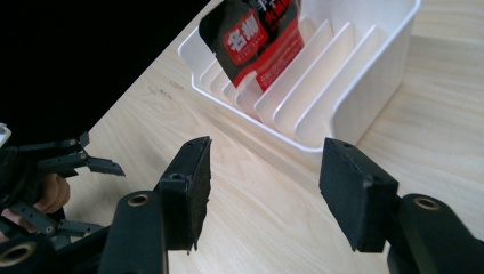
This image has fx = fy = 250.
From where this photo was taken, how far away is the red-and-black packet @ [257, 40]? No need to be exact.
~22 cm

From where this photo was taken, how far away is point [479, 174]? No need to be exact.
~19 cm

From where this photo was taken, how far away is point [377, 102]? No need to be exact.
~22 cm

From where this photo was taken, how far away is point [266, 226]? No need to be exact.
~24 cm

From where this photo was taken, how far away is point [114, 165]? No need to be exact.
~29 cm

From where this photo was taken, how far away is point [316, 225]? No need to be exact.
~22 cm

